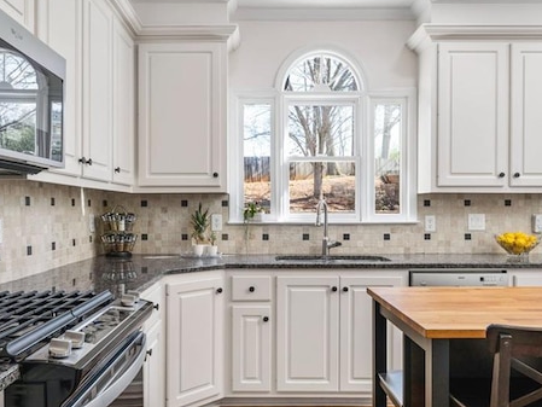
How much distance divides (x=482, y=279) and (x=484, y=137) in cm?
96

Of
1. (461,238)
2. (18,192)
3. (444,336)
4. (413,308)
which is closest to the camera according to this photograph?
(444,336)

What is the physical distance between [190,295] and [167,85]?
1.39 meters

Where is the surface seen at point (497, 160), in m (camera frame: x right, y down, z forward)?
(1.49, -0.29, 3.29)

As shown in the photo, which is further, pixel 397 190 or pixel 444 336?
pixel 397 190

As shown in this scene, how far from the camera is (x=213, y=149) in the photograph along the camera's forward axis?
321cm

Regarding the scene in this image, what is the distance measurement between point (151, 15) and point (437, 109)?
1976 millimetres

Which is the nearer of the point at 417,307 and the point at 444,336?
the point at 444,336

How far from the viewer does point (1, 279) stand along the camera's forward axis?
6.75 ft

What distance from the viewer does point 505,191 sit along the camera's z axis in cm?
331

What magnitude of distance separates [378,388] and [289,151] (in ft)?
6.56

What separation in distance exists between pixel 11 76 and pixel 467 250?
3.14 m

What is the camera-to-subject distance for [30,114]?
1.50 metres

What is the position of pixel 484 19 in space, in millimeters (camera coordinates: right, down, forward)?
(1406, -1208, 3304)

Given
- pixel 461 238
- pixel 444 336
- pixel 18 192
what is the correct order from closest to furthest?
pixel 444 336 → pixel 18 192 → pixel 461 238

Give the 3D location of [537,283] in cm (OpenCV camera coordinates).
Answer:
(159, 48, 299)

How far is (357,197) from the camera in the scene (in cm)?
364

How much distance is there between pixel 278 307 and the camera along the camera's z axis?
295 cm

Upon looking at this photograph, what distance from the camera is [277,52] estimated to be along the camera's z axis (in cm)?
359

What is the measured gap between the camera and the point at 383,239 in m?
3.55

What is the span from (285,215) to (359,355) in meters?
1.13

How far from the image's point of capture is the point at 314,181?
365 centimetres
